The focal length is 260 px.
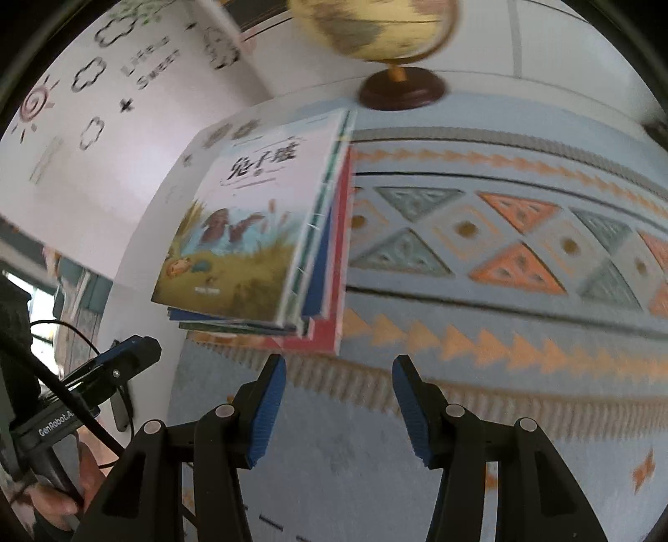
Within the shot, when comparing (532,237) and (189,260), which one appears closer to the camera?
(532,237)

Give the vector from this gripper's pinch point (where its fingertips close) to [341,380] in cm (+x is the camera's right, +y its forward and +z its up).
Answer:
(0.2, 5.5, -2.8)

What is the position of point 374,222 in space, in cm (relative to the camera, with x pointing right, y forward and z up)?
(3.4, 22.1, 6.4)

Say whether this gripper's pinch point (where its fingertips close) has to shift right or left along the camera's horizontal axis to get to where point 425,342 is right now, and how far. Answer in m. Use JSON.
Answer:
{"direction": "right", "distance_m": 0.061}

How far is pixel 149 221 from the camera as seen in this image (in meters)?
0.45

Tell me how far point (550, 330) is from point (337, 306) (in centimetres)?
16.4

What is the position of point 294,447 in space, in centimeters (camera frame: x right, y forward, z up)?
(-3.4, 17.8, -12.2)

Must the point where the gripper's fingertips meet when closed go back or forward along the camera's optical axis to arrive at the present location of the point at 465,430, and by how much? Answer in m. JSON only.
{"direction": "back", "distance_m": 0.067}

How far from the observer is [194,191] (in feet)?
1.29

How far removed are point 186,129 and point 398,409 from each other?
70.02 inches

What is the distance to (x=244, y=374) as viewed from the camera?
21.7cm

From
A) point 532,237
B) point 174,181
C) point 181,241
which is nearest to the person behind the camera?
point 532,237

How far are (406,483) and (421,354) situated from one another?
9.6 cm

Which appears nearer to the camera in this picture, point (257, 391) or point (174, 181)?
point (257, 391)

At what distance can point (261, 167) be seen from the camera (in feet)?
0.72

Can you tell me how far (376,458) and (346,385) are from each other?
60 millimetres

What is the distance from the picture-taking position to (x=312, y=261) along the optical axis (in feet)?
0.53

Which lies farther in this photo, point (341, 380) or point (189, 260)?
point (189, 260)

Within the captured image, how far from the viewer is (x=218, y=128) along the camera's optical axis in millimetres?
494

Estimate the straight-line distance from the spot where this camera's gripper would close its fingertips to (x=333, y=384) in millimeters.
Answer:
64

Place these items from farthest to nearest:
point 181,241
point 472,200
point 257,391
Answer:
point 181,241, point 472,200, point 257,391

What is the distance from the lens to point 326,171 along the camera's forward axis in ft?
0.60

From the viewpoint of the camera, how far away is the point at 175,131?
1.09 metres

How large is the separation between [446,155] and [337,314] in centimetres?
19.5

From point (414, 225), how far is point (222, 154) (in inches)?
9.63

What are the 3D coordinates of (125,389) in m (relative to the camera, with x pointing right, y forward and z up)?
(-0.341, 0.288, -0.153)

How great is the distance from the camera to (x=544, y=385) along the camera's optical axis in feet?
0.42
